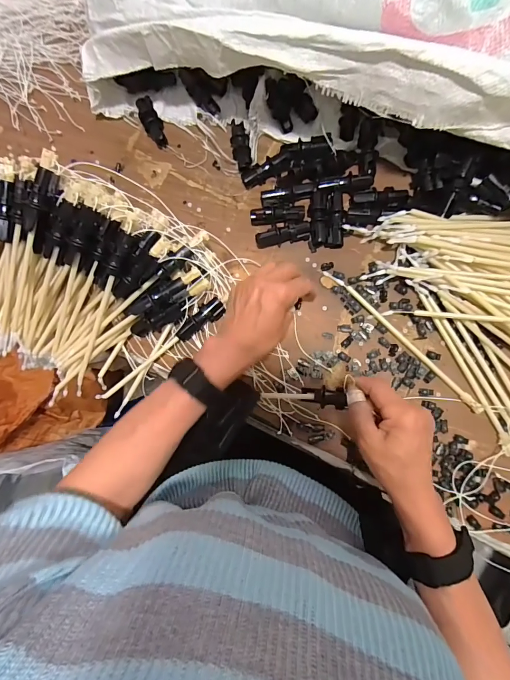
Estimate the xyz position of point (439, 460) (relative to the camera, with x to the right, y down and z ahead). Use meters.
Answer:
(0.206, 0.135, 0.394)

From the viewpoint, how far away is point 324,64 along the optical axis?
1.091 ft

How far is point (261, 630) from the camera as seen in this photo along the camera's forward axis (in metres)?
0.178

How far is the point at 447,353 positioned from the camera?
1.344ft

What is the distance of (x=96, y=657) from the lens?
15.9cm

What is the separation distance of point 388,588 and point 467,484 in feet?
0.660

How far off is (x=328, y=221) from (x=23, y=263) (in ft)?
1.196

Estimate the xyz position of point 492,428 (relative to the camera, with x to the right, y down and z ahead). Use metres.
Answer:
(0.263, 0.098, 0.391)

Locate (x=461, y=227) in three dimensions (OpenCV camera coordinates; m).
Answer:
(0.229, -0.125, 0.389)

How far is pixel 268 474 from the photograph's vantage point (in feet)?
1.265

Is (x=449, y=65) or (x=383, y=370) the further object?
(x=383, y=370)

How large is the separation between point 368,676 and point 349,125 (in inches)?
20.50

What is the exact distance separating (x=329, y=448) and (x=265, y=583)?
0.717 ft

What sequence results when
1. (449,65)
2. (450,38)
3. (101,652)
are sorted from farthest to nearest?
1. (450,38)
2. (449,65)
3. (101,652)

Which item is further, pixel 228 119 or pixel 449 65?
pixel 228 119

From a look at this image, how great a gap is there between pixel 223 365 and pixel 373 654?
0.222 m

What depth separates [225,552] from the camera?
0.697 ft

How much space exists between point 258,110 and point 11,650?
1.724 feet

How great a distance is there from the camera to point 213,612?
180 millimetres

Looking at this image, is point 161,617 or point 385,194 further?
point 385,194

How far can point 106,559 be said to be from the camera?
218mm

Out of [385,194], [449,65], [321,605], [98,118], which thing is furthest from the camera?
[98,118]

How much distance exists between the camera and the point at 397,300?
1.399ft
